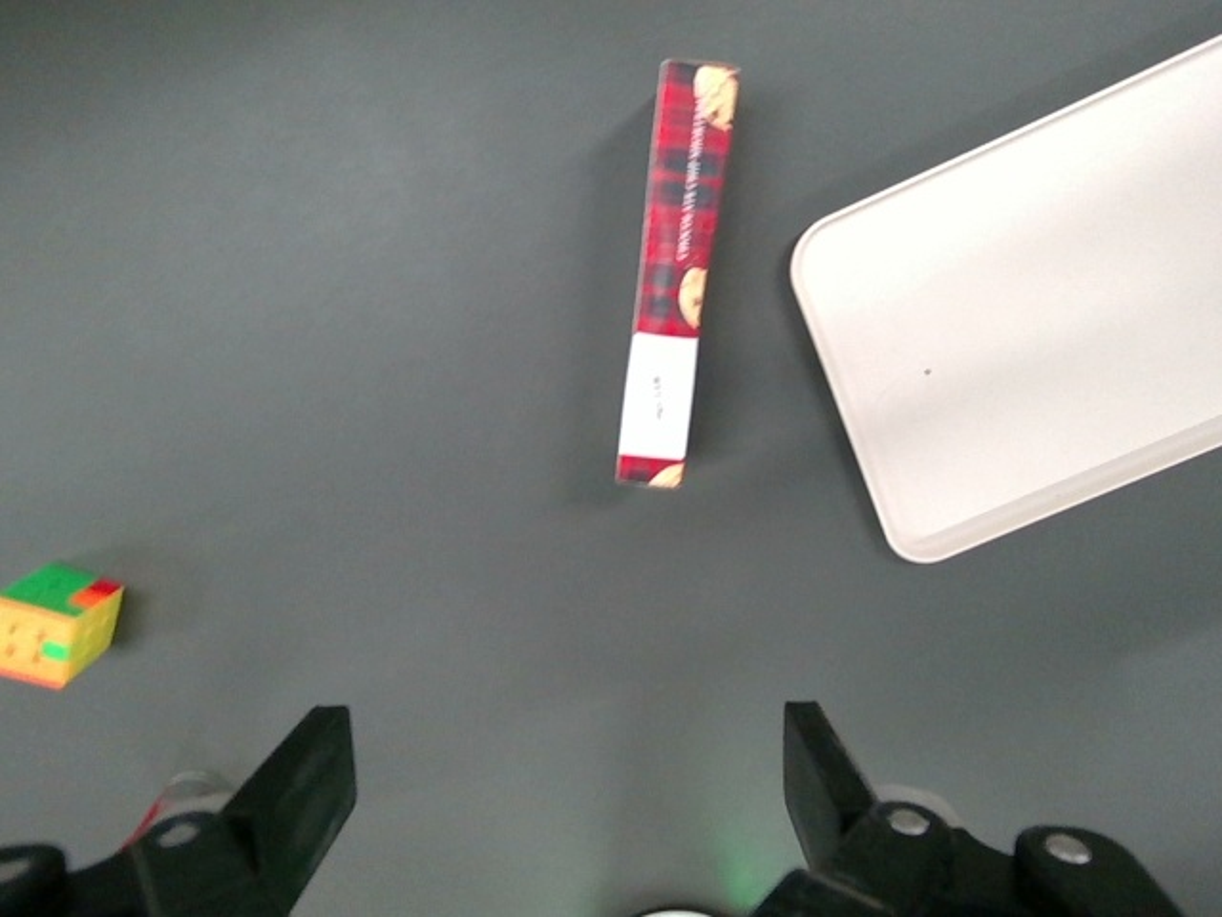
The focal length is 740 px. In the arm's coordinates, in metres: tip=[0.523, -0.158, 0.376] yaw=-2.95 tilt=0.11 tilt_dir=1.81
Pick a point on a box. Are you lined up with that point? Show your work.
Box: at (680, 274)
Going straight down, the gripper lands at: (592, 401)
Offset right in the picture ≈ 0.051 m
Offset up in the picture ≈ 0.087 m
Picture right, in the arm's axes = (cos(yaw), sin(yaw)) = (cos(-2.95), sin(-2.95)) = (-0.982, -0.190)
Picture up, in the arm's axes = (-sin(yaw), cos(yaw)) = (0.190, -0.982)
Move = offset right * picture right + offset up * picture up = 0.051 * (-0.982, -0.190) + 0.087 * (0.190, -0.982) = (-0.034, -0.095) m
New position = tip + move = (0.523, -0.158) + (-0.034, -0.095) = (0.489, -0.253) m
Distance to move = sqrt((-0.034)^2 + (-0.095)^2) = 0.101 m
Lined up (within 0.02 m)? 0.101 >= 0.02, so no
